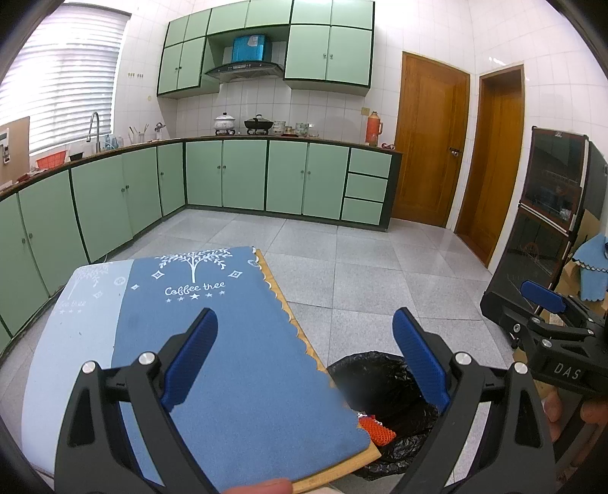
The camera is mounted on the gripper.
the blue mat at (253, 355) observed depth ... 13 inches.
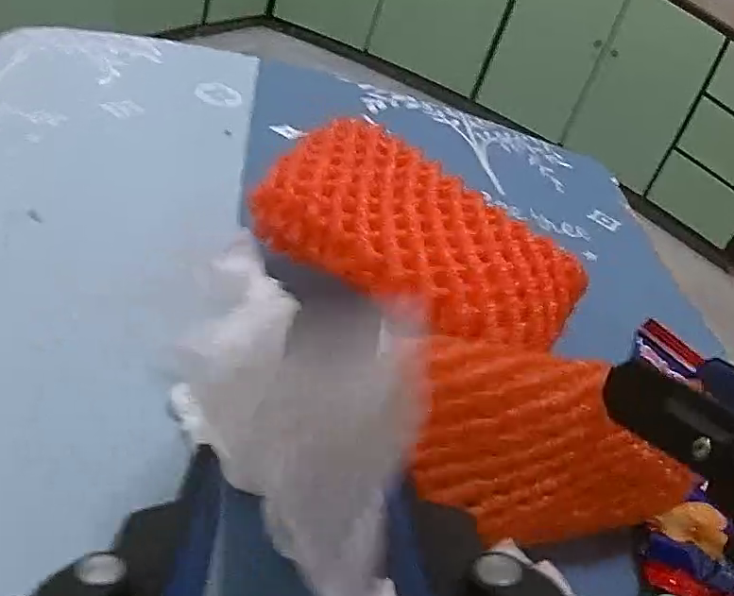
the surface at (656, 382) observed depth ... 5 inches.
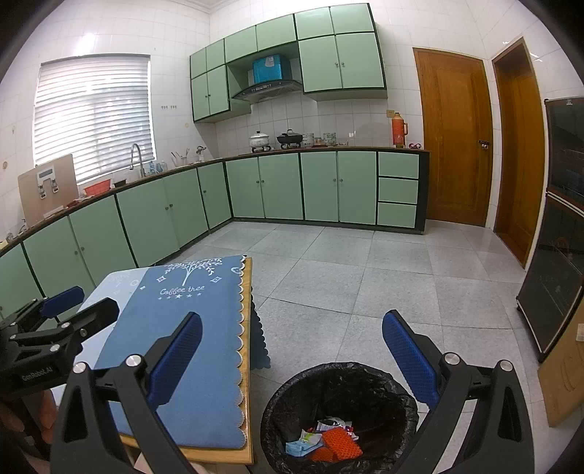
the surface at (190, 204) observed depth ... 81 inches.
